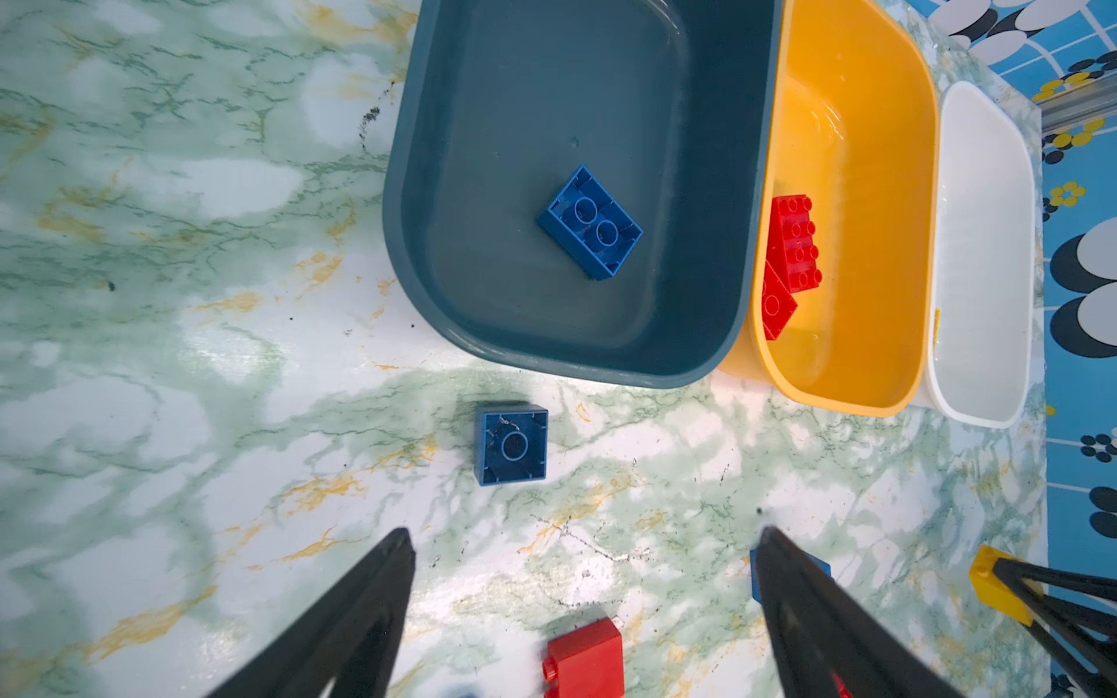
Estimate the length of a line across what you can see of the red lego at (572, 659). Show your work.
Actual size ≈ 4.3 cm
Opposite edges: (543, 661), (622, 657)
Apparent size = √((622 − 543)² + (661 − 657)²) = 79 px
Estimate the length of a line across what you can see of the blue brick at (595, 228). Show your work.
Actual size ≈ 4.9 cm
Opposite edges: (559, 192), (625, 259)
Apparent size = √((625 − 559)² + (259 − 192)²) = 94 px
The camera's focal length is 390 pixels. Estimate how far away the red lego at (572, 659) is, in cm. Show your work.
Distance = focal length × actual size / apparent size = 390 × 4.3 / 79 = 21.2 cm
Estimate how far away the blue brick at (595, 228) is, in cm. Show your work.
Distance = focal length × actual size / apparent size = 390 × 4.9 / 94 = 20.3 cm
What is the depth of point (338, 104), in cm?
17.9
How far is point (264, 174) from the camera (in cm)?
16.7
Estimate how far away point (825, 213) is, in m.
0.318
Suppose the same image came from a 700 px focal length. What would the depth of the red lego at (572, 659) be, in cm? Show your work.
Distance = focal length × actual size / apparent size = 700 × 4.3 / 79 = 38.1 cm
